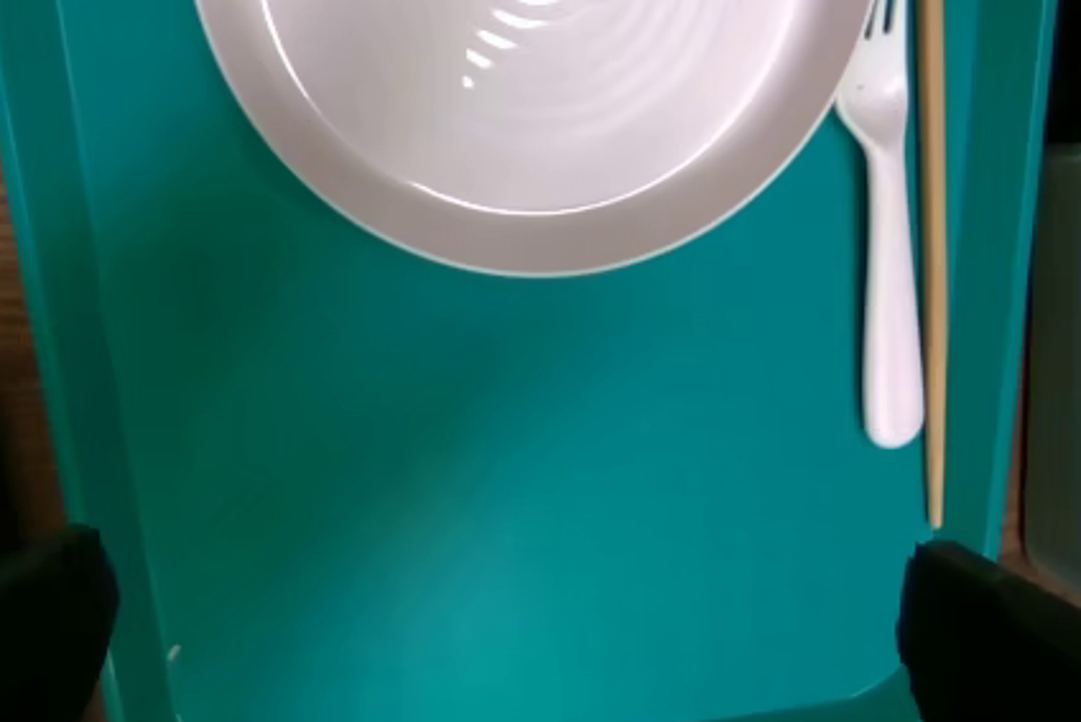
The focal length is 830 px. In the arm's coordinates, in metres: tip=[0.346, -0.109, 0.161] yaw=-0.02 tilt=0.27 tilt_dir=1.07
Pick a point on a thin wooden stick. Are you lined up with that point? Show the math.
Thin wooden stick: pixel (929, 70)
Where the gripper would land: (438, 272)
Gap right in the image ≈ 0.151 m
Gap up in the image ≈ 0.063 m
Image right, in the arm's axes = (cos(yaw), sin(yaw)) = (cos(-0.02), sin(-0.02)) = (1.000, -0.020)
Image up, in the arm's axes = (-sin(yaw), cos(yaw)) = (0.020, 1.000)
Move = gap right × image right + gap up × image up = 0.151 × (1.000, -0.020) + 0.063 × (0.020, 1.000) = (0.152, 0.060) m
New position = tip + move = (0.346, -0.109) + (0.152, 0.060) = (0.498, -0.049) m
Distance to move = √(0.152² + 0.060²) = 0.163 m
Lined up (within 0.02 m)? 0.163 ≥ 0.02, so no
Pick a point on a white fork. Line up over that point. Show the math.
White fork: pixel (873, 98)
Where the gripper would land: (438, 272)
Gap right in the image ≈ 0.132 m
Gap up in the image ≈ 0.055 m
Image right, in the arm's axes = (cos(yaw), sin(yaw)) = (cos(-0.02), sin(-0.02)) = (1.000, -0.020)
Image up, in the arm's axes = (-sin(yaw), cos(yaw)) = (0.020, 1.000)
Move = gap right × image right + gap up × image up = 0.132 × (1.000, -0.020) + 0.055 × (0.020, 1.000) = (0.133, 0.052) m
New position = tip + move = (0.346, -0.109) + (0.133, 0.052) = (0.479, -0.057) m
Distance to move = √(0.133² + 0.052²) = 0.143 m
Lined up to begin with (within 0.02 m)? 0.143 ≥ 0.02, so no
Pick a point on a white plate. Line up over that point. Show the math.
White plate: pixel (534, 6)
Where the gripper would land: (438, 272)
Gap right in the image ≈ 0.027 m
Gap up in the image ≈ 0.079 m
Image right, in the arm's axes = (cos(yaw), sin(yaw)) = (cos(-0.02), sin(-0.02)) = (1.000, -0.020)
Image up, in the arm's axes = (-sin(yaw), cos(yaw)) = (0.020, 1.000)
Move = gap right × image right + gap up × image up = 0.027 × (1.000, -0.020) + 0.079 × (0.020, 1.000) = (0.029, 0.078) m
New position = tip + move = (0.346, -0.109) + (0.029, 0.078) = (0.375, -0.031) m
Distance to move = √(0.029² + 0.078²) = 0.083 m
Lined up to begin with (within 0.02 m)? 0.083 ≥ 0.02, so no
